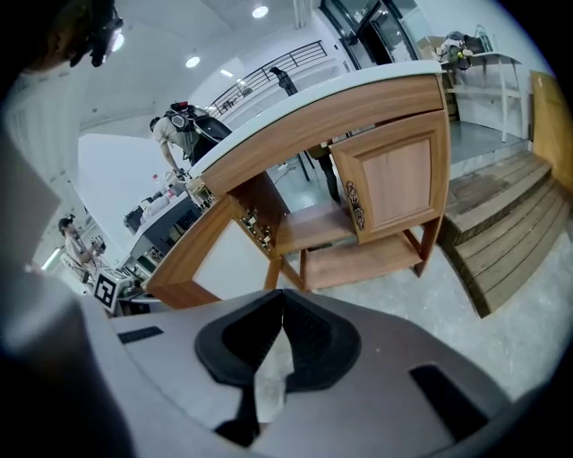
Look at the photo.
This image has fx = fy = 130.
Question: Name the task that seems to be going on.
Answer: Possibly opening or closing cabinet doors

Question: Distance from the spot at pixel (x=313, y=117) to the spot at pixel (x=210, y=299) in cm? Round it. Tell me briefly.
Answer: It comes to 37 cm.

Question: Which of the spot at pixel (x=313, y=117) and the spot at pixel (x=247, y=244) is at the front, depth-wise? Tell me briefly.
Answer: Pretty sure it's the spot at pixel (x=313, y=117).

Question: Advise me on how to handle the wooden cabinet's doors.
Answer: Move each door slowly and gently along its hinge's natural arc, without forcing it.

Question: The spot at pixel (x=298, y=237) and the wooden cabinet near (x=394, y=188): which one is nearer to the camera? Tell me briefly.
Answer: The wooden cabinet near (x=394, y=188), by the look of it.

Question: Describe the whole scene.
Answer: A gripper points toward a wooden cabinet with a white countertop and open compartments in a bright indoor space. Wooden steps stand to the right, and people and cluttered work surfaces can be seen to the left. Ceiling lights and a dark railing are visible in the background.

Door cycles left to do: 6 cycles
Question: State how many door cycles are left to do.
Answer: 6 cycles

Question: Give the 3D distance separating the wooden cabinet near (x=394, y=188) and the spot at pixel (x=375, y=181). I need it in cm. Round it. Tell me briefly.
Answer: roughly 6 cm

